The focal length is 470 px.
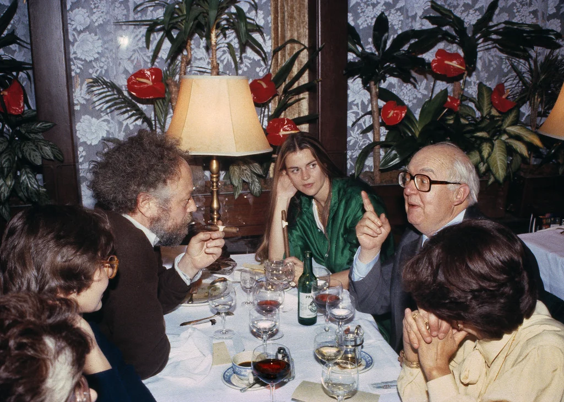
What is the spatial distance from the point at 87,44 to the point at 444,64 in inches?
115

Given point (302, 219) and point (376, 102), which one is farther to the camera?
point (376, 102)

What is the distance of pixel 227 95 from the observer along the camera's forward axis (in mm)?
2295

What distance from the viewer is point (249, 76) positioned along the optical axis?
4059 millimetres

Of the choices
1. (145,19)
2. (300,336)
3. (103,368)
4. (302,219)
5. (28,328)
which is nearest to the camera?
(28,328)

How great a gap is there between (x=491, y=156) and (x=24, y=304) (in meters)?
3.89

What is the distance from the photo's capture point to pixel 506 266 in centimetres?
118

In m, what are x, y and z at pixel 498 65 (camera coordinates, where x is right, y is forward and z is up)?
(2.07, 4.50, 1.29)

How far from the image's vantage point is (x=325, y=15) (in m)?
3.86

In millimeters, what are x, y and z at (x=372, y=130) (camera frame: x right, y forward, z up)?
(831, 4336, 651)

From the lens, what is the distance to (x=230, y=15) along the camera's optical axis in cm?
348

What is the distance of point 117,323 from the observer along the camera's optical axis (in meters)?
1.51

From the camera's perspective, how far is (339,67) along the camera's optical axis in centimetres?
396

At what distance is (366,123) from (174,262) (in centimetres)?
283

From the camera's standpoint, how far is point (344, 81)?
400 centimetres

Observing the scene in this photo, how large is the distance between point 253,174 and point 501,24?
8.97 ft

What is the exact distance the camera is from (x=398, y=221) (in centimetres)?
418

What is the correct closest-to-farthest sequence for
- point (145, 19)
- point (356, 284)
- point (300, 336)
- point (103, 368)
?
point (103, 368) → point (300, 336) → point (356, 284) → point (145, 19)

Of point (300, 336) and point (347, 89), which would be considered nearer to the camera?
point (300, 336)

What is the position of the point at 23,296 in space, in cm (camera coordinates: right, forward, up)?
(-46, 83, -17)

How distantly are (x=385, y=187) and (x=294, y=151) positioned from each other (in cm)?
157

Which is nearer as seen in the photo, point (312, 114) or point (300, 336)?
point (300, 336)

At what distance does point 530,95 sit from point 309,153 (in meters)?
2.81
